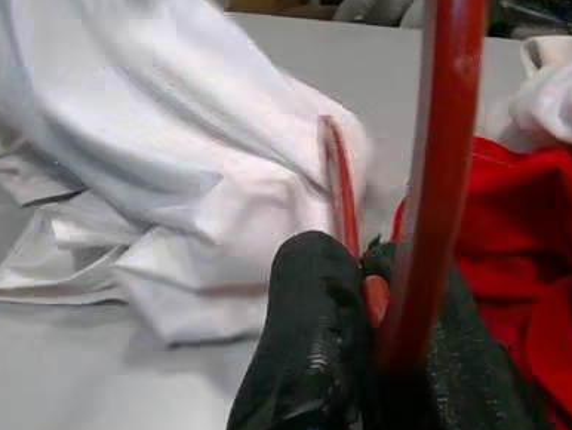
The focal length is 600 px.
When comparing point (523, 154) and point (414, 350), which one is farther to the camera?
point (523, 154)

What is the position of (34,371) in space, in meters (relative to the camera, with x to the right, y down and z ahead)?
(-0.104, 0.065, 0.252)

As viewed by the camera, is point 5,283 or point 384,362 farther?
point 5,283

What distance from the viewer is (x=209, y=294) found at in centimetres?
25.2

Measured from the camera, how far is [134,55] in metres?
0.25

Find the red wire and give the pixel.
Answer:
[436, 129]

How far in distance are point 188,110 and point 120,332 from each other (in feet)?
0.34

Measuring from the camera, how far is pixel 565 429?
0.566 feet

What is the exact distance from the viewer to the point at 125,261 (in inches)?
9.89

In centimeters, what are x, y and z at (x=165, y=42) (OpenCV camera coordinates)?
(-5.1, -7.2, 25.5)

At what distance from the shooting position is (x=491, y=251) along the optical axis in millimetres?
239

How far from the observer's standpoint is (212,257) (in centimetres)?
24.6

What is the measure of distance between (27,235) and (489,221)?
22.9 cm

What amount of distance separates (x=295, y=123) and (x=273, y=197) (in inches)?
1.48

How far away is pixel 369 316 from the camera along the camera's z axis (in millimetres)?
71

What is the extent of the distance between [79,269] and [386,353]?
0.25 metres

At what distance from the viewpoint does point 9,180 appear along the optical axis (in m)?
0.38

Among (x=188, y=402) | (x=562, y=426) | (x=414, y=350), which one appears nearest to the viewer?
(x=414, y=350)
